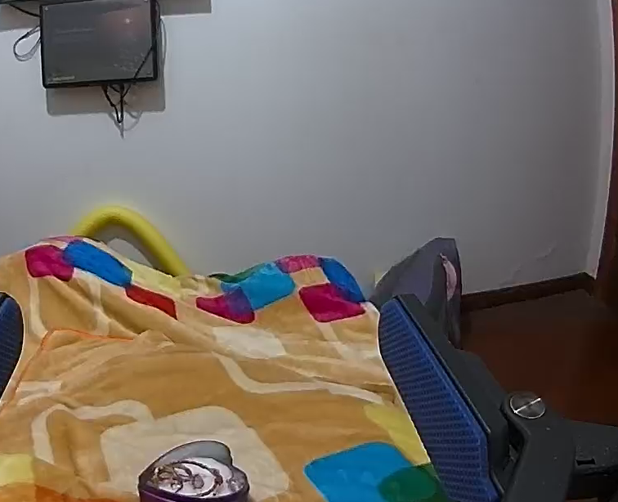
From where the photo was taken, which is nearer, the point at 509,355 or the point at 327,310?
the point at 327,310

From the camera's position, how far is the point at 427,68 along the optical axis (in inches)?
68.41

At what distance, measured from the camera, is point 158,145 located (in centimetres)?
163.1

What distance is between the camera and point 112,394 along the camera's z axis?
577 millimetres

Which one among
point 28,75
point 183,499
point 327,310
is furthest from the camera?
point 28,75

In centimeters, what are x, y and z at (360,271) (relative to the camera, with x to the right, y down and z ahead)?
(19.7, 8.2, 193.7)

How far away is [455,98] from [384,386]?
135.4 cm

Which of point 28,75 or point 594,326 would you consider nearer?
point 28,75

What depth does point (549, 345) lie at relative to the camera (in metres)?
1.82

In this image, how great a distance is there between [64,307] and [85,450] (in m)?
0.40

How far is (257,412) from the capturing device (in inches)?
22.90

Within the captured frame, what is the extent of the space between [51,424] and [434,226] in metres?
1.66

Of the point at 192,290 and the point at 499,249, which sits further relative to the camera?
the point at 499,249

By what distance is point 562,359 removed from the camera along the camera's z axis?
1734mm

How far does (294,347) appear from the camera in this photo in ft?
2.94

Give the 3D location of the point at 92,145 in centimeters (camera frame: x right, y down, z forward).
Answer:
(-73.3, -35.1, 158.5)

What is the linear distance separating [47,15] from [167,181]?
2.315ft

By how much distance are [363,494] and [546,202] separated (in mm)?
1915

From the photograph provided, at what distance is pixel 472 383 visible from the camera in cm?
11.2

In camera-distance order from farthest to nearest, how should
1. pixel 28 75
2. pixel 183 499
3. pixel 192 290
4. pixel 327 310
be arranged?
pixel 28 75
pixel 192 290
pixel 327 310
pixel 183 499

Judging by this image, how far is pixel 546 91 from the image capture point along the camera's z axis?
6.153ft

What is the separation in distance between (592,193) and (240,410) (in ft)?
6.89

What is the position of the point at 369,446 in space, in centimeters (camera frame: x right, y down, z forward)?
(7.3, 21.2, 52.0)
